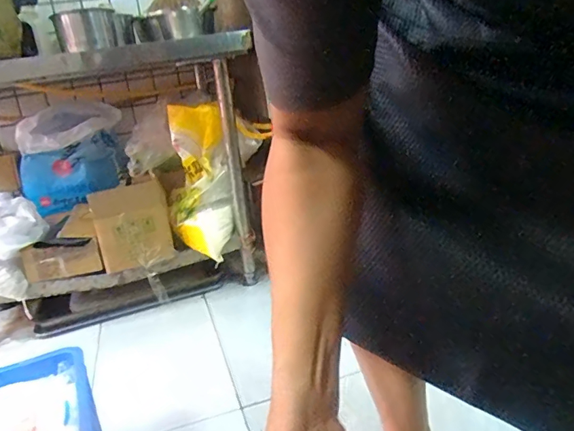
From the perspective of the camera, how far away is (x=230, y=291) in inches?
58.33

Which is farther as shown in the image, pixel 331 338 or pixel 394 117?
pixel 394 117

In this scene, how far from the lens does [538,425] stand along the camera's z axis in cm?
45.9

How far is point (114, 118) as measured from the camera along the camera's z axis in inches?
61.99

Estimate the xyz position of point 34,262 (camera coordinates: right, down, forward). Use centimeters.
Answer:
(-69.6, 12.9, 124.5)

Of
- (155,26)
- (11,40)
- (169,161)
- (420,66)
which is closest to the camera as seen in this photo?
(420,66)

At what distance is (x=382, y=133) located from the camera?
0.476m

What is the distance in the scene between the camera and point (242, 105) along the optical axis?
1459 mm

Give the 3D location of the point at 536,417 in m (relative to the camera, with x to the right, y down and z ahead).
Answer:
(0.235, 0.191, 0.461)

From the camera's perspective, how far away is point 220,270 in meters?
1.505

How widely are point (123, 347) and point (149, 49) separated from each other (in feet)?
2.718

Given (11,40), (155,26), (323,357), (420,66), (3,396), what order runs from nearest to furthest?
(323,357) < (420,66) < (3,396) < (11,40) < (155,26)

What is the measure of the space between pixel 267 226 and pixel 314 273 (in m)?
0.055

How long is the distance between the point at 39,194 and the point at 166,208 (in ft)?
1.552

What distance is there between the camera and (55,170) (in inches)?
58.15

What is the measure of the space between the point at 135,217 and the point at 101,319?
1.074 feet

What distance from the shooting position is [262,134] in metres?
1.367

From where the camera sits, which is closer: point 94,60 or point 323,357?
point 323,357

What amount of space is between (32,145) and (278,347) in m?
1.361

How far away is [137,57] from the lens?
1.127 metres

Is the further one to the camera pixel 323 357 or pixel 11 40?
pixel 11 40

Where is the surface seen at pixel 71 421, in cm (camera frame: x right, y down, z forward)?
(-32.5, 31.0, 69.5)

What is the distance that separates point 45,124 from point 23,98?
17.9cm
